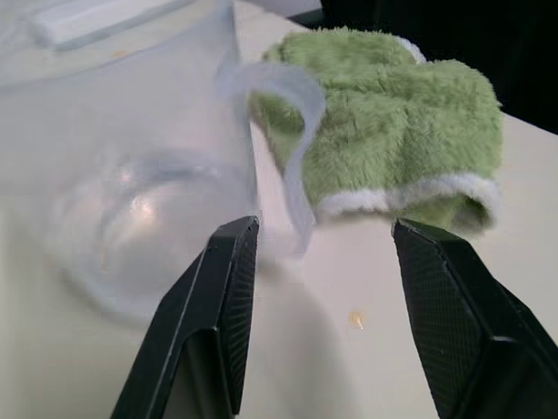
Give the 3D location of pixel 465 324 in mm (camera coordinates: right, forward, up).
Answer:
(32, 62, -20)

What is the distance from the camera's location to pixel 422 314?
0.262 feet

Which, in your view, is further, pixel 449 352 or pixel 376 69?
pixel 376 69

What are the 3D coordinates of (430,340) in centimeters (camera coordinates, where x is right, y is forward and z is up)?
(3.2, 7.5, -2.7)

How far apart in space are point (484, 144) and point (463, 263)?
134mm

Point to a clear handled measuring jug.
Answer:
(138, 173)

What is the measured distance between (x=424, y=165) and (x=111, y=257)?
158 mm

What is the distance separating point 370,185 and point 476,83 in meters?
0.09

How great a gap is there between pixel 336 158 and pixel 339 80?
0.05m

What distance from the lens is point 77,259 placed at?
0.17 m

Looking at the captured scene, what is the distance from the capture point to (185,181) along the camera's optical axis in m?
0.21

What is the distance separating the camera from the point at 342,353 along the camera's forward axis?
136mm

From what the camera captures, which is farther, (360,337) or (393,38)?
(393,38)

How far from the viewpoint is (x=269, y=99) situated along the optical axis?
0.747ft

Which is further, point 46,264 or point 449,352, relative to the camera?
point 46,264

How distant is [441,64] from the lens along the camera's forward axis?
21.6 centimetres

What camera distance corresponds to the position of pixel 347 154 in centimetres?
18.6

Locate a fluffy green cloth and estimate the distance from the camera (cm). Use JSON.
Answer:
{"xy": [393, 127], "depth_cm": 18.4}

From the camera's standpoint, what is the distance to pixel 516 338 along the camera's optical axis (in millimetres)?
58
